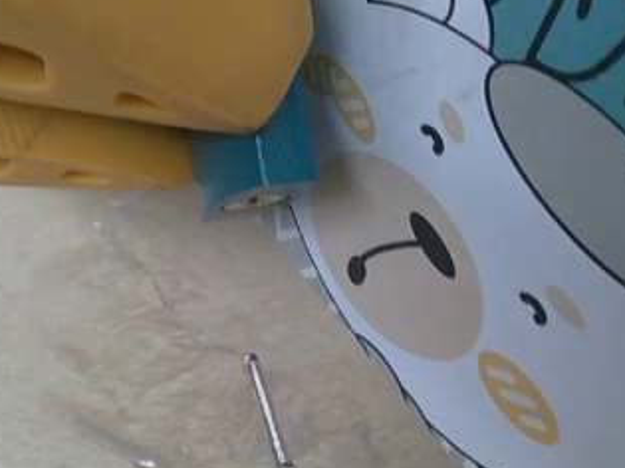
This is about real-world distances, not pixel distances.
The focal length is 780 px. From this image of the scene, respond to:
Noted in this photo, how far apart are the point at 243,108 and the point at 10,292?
111mm

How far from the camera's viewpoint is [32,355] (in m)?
0.165

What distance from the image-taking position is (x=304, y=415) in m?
0.153

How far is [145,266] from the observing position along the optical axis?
175 mm

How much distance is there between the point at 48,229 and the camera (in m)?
0.182

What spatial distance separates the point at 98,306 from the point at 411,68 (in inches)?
4.22

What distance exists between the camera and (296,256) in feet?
0.557

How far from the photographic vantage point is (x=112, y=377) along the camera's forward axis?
0.161 m

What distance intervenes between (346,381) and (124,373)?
0.046 m

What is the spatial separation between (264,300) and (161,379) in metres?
0.027

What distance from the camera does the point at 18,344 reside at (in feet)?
0.548

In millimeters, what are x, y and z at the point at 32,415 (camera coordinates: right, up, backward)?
(-58, -37, -158)

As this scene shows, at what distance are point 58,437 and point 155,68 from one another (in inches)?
4.20

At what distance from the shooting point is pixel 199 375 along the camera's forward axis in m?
0.159

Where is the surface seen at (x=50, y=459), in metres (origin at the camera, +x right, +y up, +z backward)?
(-0.052, -0.045, -0.153)

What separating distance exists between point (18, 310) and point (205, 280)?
0.042 metres

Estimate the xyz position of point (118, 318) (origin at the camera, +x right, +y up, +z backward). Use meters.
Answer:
(-0.042, -0.018, -0.168)

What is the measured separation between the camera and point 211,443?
15.1 centimetres
